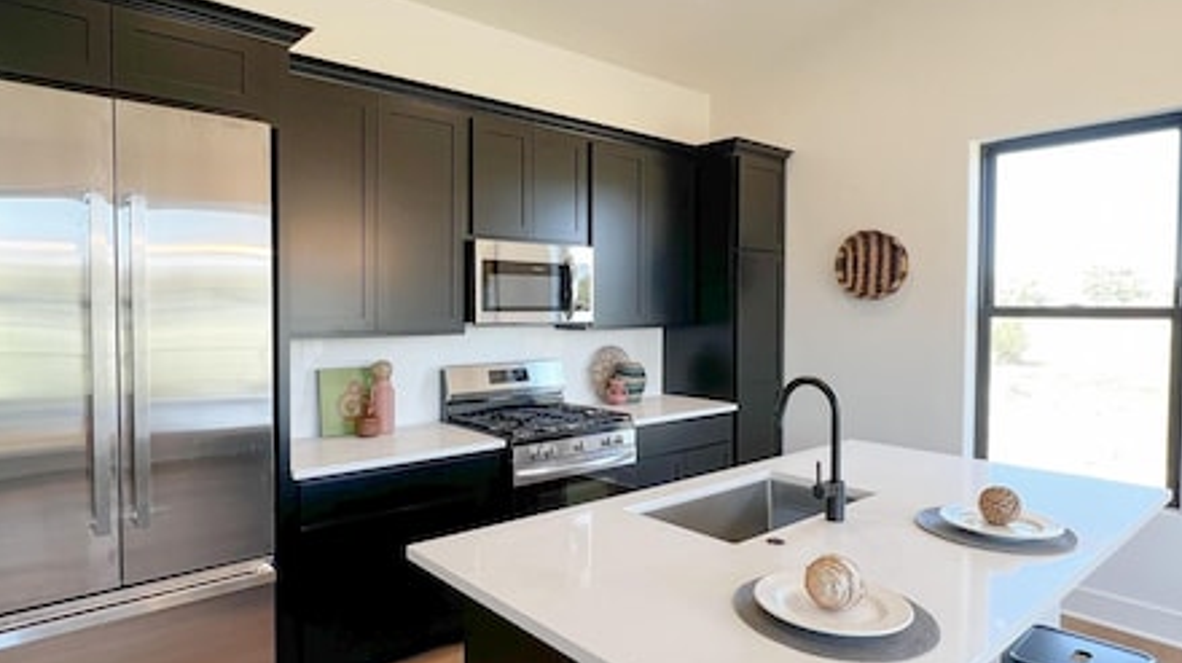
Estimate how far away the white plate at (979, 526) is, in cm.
169.6
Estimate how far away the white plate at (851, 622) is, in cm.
123.0
